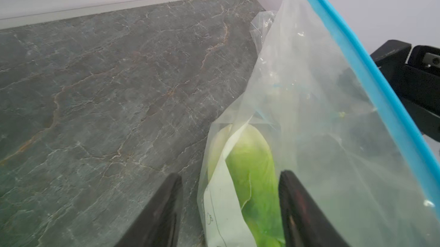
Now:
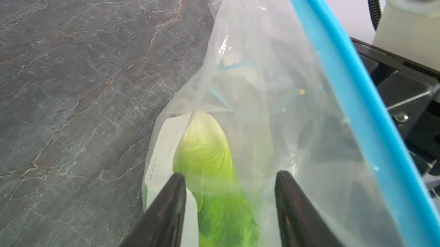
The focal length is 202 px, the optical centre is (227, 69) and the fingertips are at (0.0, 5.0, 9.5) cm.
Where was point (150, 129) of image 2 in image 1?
[202, 135]
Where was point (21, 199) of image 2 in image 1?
[109, 177]
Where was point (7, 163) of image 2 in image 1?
[101, 148]
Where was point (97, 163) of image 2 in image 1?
[161, 158]
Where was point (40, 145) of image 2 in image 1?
[123, 138]
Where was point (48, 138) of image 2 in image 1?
[128, 133]
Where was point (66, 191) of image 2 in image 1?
[139, 178]
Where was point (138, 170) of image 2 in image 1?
[191, 169]
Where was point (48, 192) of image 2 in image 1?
[126, 175]
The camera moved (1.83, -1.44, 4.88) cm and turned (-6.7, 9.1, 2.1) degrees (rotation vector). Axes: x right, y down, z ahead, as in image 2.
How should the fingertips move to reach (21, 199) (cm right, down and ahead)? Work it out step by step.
Match in image 1: (109, 177)
Lens distortion: small
Without the rotation = (109, 177) rotated by (6.7, -9.1, -2.1) degrees = (74, 163)
Disparity in x = 74 - 21 = 53 px
Pixels from centre = 74 - 227 = -153 px
Depth = (focal length × move right - pixels from centre × move ahead) / disparity = (202 × 1.83 - (-153) × 4.88) / 53 = (369.66 - (-746.64)) / 53 = 1116.3 / 53 = 21.1 cm
Right of the camera ≈ -21.6 cm
Down from the camera ≈ 12.7 cm
Offset = (right, down, depth) - fingertips = (-21.6, 12.7, 21.1) - (0.0, 5.0, 9.5) = (-21.6, 7.7, 11.6) cm
Between the fingers? no
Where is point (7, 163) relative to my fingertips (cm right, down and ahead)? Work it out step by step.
Match in image 1: (101, 148)
Lens distortion: small
Without the rotation = (101, 148) rotated by (6.7, -9.1, -2.1) degrees = (61, 135)
Disparity in x = 61 - 7 = 54 px
Pixels from centre = 61 - 227 = -166 px
Depth = (focal length × move right - pixels from centre × move ahead) / disparity = (202 × 1.83 - (-166) × 4.88) / 54 = (369.66 - (-810.08)) / 54 = 1179.74 / 54 = 21.8 cm
Right of the camera ≈ -23.8 cm
Down from the camera ≈ 9.5 cm
Offset = (right, down, depth) - fingertips = (-23.8, 9.5, 21.8) - (0.0, 5.0, 9.5) = (-23.8, 4.5, 12.3) cm
Between the fingers? no
